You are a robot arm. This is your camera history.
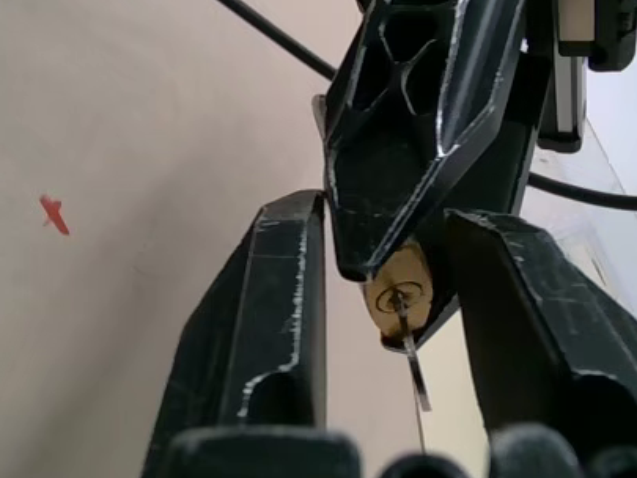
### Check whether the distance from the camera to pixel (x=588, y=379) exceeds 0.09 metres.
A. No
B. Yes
A

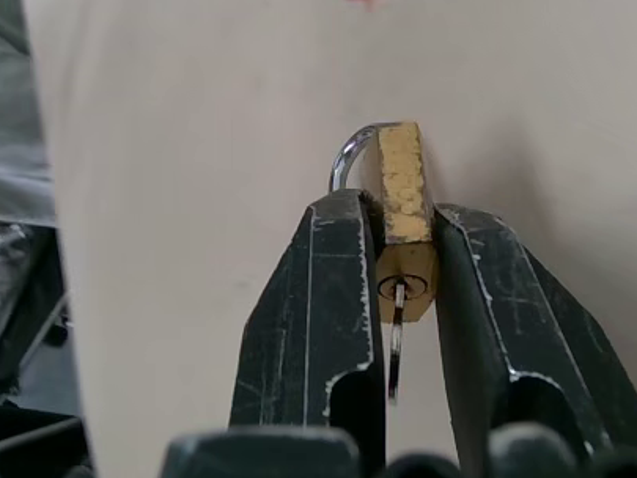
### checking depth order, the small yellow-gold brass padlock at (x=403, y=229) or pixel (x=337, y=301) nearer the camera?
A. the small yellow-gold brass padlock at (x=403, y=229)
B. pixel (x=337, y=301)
B

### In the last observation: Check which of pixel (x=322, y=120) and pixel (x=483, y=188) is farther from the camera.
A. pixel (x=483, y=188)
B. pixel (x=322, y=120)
B

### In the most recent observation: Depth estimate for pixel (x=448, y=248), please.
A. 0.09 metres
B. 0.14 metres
A

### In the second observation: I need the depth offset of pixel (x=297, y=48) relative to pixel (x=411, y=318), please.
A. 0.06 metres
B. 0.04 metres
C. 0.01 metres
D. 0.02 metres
A

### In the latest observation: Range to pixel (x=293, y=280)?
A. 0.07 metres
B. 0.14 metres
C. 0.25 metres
A

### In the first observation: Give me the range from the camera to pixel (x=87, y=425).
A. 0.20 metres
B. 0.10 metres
A

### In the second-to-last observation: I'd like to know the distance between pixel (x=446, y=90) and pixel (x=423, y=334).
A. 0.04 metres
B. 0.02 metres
A

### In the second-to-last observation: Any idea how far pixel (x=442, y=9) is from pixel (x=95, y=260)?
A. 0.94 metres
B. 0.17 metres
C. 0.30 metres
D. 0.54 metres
B

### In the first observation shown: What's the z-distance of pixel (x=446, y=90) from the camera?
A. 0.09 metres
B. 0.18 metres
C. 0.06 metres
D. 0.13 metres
A

